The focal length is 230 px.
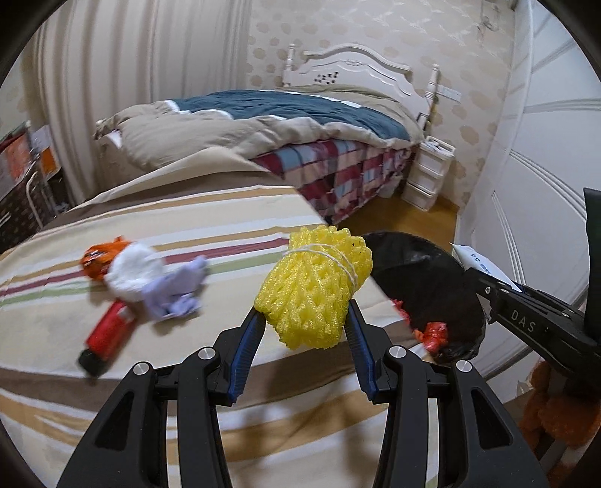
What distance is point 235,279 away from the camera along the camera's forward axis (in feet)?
0.644

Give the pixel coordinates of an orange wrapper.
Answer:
(100, 258)

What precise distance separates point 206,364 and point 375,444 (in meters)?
0.125

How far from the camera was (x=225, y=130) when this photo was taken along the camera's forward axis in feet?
1.282

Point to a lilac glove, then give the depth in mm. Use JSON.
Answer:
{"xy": [174, 293], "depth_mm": 154}

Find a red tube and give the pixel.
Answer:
(109, 332)

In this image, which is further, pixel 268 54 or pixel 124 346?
pixel 268 54

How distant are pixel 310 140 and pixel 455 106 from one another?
5.702ft

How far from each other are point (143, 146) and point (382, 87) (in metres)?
1.999

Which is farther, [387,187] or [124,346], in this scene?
[387,187]

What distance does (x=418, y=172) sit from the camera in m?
1.570

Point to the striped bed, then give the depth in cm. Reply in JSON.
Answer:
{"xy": [187, 233], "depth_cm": 23.4}

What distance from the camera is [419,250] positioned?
15.99 inches

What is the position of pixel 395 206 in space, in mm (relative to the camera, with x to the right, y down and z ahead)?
(723, -355, 1657)

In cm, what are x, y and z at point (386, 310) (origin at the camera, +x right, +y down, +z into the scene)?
(7.5, 5.1, 18.9)

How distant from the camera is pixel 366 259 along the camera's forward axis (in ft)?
0.394

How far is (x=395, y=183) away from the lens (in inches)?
63.61

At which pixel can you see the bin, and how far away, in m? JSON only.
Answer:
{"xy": [424, 277], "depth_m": 0.400}

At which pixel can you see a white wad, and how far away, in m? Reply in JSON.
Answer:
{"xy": [131, 273], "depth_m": 0.145}

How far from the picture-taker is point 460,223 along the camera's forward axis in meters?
1.630

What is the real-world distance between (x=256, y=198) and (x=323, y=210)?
0.489m

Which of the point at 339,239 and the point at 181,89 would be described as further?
the point at 181,89

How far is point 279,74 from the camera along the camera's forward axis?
6.594ft
